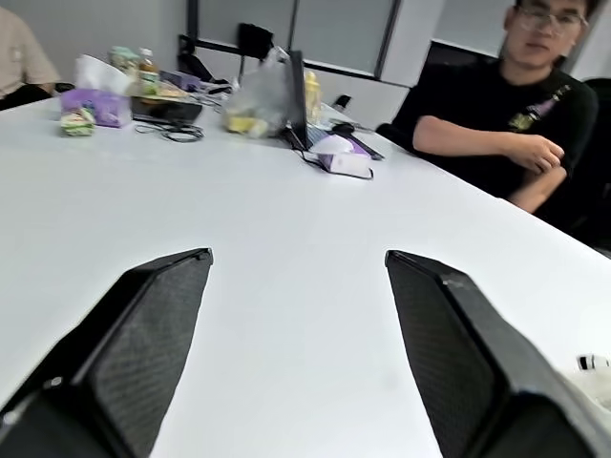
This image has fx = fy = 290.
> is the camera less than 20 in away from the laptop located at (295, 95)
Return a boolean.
False
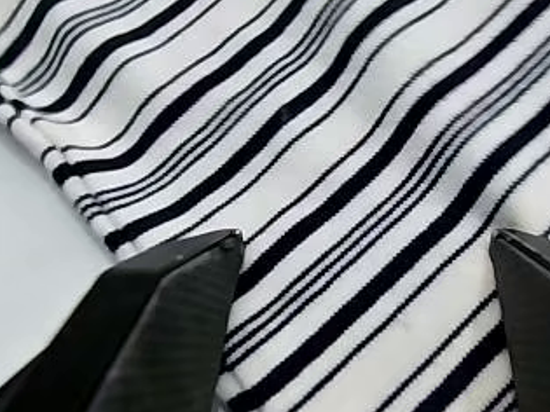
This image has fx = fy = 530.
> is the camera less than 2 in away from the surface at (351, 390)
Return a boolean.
False
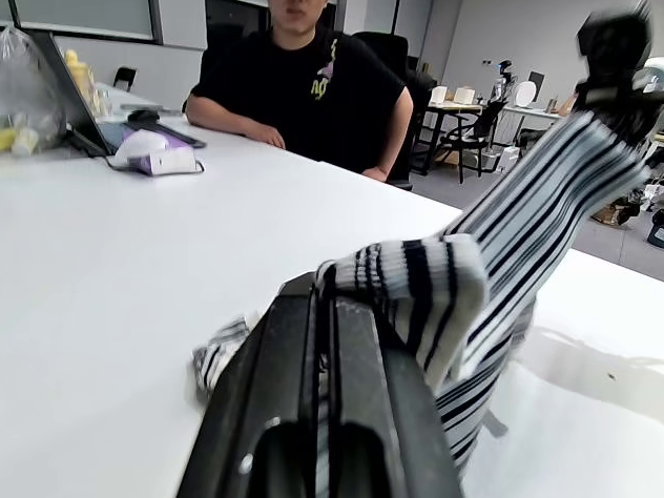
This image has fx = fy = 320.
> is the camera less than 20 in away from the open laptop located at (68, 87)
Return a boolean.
False
